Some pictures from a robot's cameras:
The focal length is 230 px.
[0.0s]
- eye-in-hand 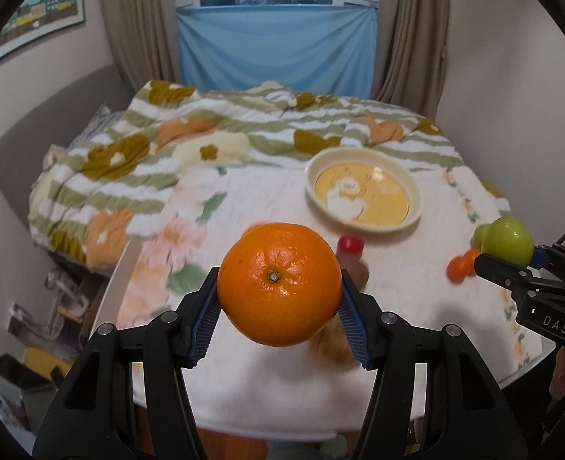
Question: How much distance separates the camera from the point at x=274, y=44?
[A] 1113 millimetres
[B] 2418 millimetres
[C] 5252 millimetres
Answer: [A] 1113 millimetres

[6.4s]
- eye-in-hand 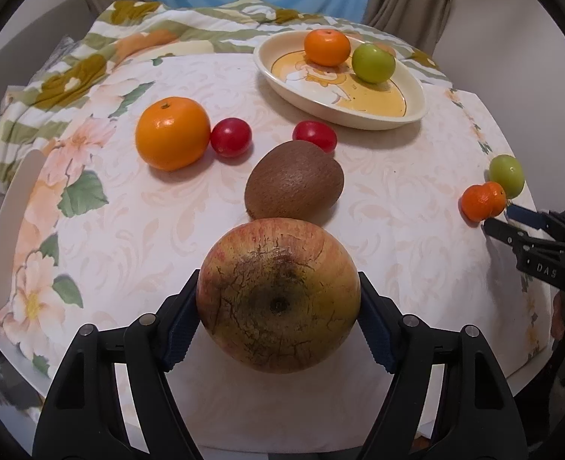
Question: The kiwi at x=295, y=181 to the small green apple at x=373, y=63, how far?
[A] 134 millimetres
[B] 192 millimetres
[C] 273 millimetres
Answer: [B] 192 millimetres

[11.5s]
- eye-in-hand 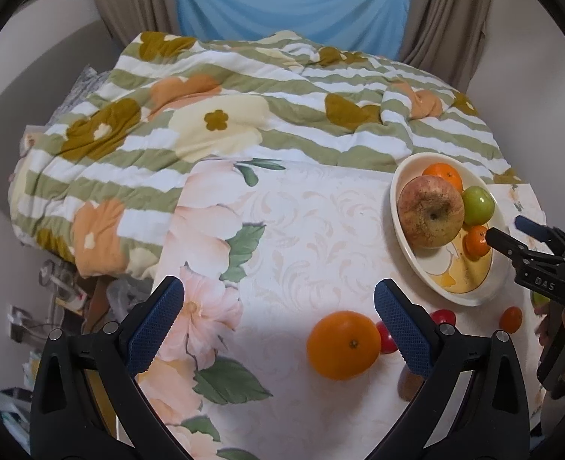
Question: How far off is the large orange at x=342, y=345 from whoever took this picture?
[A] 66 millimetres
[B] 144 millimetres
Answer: [B] 144 millimetres

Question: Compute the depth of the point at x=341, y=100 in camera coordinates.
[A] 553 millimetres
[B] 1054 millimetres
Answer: [A] 553 millimetres

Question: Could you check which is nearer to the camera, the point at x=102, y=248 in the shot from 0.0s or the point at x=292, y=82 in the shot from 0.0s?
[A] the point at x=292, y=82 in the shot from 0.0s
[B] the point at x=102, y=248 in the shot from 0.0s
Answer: [B] the point at x=102, y=248 in the shot from 0.0s

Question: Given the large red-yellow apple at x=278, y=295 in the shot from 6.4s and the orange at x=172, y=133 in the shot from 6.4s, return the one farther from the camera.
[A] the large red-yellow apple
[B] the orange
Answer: [B] the orange

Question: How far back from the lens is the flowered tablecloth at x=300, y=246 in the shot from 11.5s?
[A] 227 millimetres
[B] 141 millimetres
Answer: [A] 227 millimetres

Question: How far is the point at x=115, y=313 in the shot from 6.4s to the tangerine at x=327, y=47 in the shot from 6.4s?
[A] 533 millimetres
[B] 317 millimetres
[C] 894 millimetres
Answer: [B] 317 millimetres

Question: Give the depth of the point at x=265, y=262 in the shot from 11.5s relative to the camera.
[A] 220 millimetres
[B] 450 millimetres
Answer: [A] 220 millimetres

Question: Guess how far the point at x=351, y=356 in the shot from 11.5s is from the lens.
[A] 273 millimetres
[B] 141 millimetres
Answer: [B] 141 millimetres

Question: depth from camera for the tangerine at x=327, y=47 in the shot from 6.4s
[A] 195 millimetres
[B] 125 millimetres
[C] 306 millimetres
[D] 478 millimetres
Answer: [A] 195 millimetres

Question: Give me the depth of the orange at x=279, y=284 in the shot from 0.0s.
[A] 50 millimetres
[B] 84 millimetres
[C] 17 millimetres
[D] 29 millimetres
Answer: [B] 84 millimetres

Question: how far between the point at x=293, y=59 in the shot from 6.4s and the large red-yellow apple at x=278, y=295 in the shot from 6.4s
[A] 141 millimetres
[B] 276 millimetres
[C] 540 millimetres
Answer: [B] 276 millimetres

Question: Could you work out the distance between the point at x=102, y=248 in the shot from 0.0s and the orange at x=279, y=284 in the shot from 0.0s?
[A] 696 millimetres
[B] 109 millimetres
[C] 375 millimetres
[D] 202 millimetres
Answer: [A] 696 millimetres

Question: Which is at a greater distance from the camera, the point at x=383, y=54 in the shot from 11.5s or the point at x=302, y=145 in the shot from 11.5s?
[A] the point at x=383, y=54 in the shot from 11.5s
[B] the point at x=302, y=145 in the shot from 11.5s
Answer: [A] the point at x=383, y=54 in the shot from 11.5s

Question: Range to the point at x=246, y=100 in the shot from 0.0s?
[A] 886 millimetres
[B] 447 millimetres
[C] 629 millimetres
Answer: [A] 886 millimetres

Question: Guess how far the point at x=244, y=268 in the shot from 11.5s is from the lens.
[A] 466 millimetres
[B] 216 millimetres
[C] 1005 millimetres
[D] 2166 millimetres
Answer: [B] 216 millimetres

